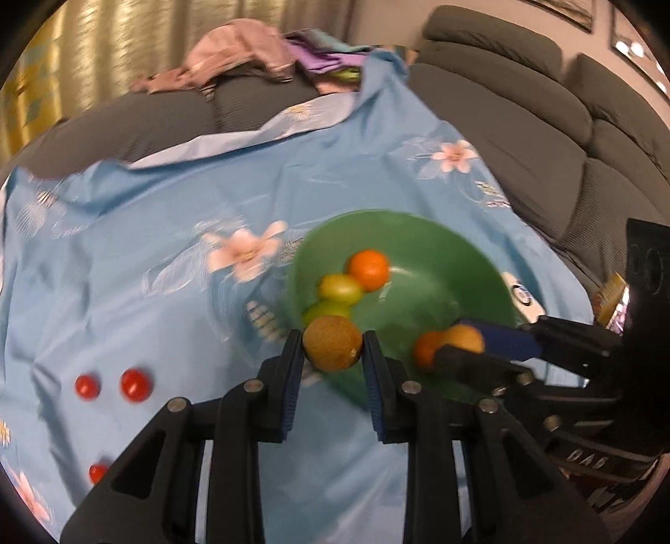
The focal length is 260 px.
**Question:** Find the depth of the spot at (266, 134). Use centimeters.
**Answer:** Roughly 46.4 centimeters

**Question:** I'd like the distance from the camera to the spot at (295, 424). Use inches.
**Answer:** Roughly 6.6 inches

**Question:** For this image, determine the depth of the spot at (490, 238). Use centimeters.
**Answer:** Roughly 41.5 centimeters

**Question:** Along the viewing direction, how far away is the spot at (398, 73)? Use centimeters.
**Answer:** Roughly 55.6 centimeters

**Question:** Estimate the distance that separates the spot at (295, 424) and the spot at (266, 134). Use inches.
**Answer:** Roughly 20.2 inches

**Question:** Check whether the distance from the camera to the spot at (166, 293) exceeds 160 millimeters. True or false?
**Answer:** True

